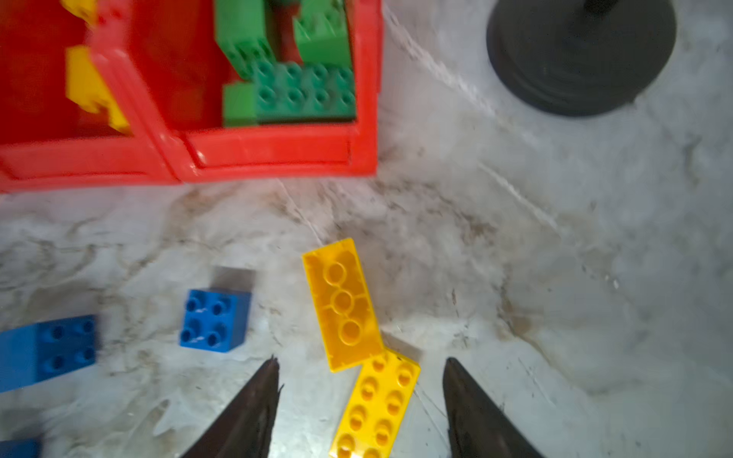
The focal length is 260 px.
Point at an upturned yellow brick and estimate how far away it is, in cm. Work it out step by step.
Pixel: (340, 305)
Edge pixels: (316, 312), (370, 297)
Span in pixels = √((370 − 316)² + (312 − 297)²) = 56 px
True span ≈ 3.2 cm
Distance = focal length × true span ÷ span in pixels = 260 × 3.2 ÷ 56 = 14.9 cm
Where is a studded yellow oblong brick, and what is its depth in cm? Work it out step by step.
Pixel: (376, 403)
Edge pixels: (349, 399), (402, 419)
Span in pixels = √((402 − 349)² + (419 − 399)²) = 57 px
True span ≈ 3.2 cm
Distance = focal length × true span ÷ span in pixels = 260 × 3.2 ÷ 57 = 14.6 cm
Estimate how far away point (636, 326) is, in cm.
15.3
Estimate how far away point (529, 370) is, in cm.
15.4
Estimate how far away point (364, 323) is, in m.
0.145
